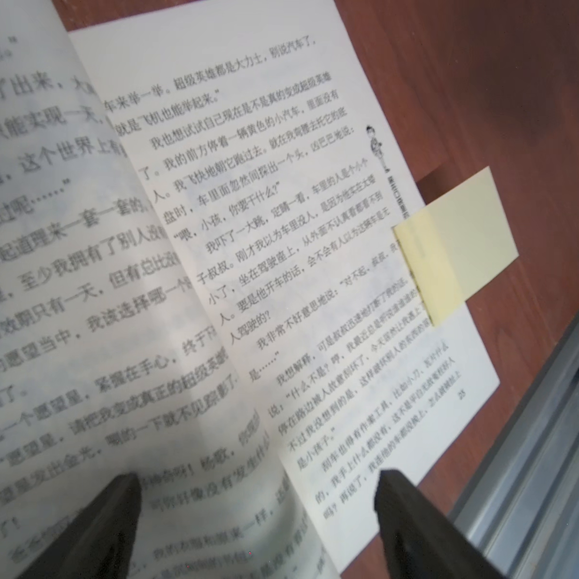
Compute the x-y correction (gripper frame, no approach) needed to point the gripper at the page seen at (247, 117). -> left by 0.006m, up by 0.089m
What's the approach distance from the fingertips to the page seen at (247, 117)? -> 0.090m
